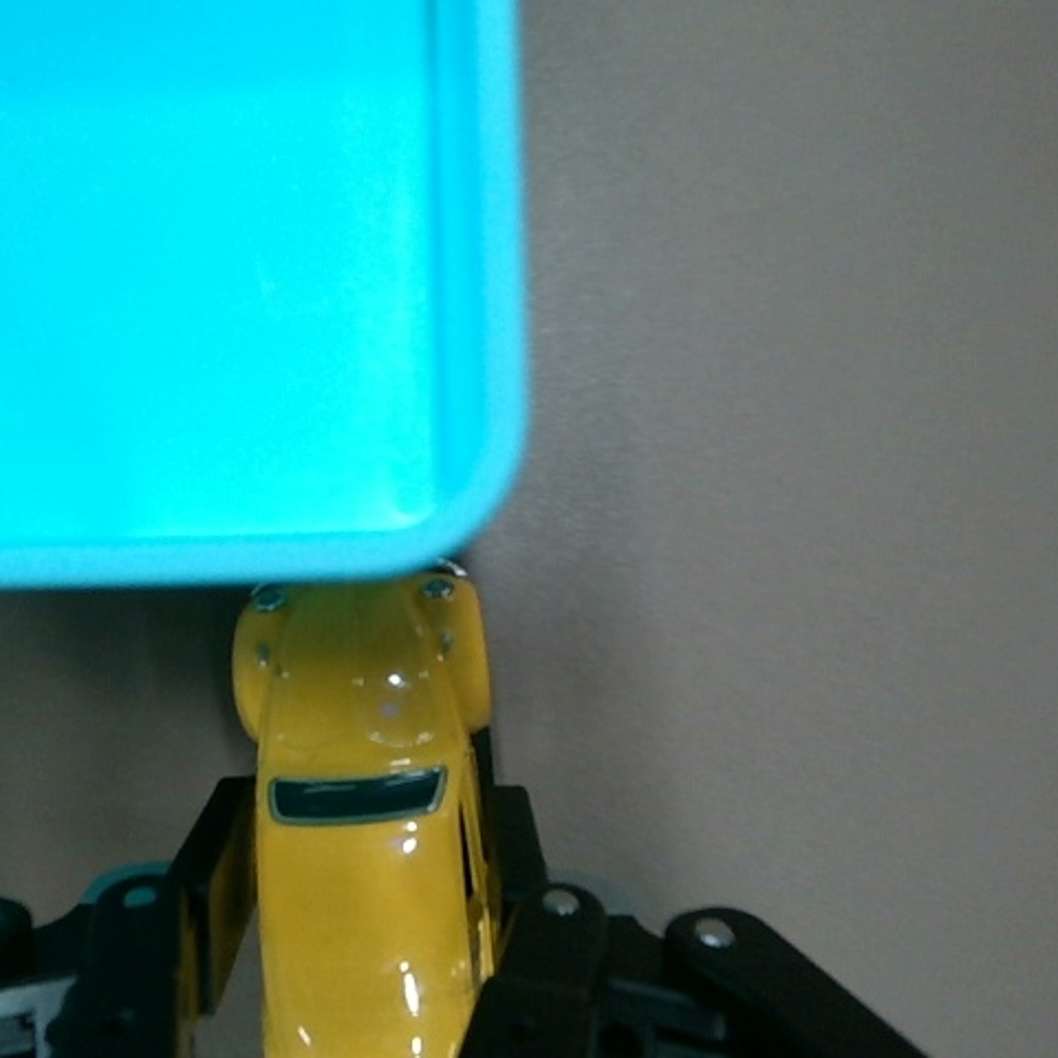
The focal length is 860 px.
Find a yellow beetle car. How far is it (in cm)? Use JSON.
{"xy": [358, 677], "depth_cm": 14.8}
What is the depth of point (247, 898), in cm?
15.0
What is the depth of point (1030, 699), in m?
0.176
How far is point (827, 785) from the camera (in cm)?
17.7
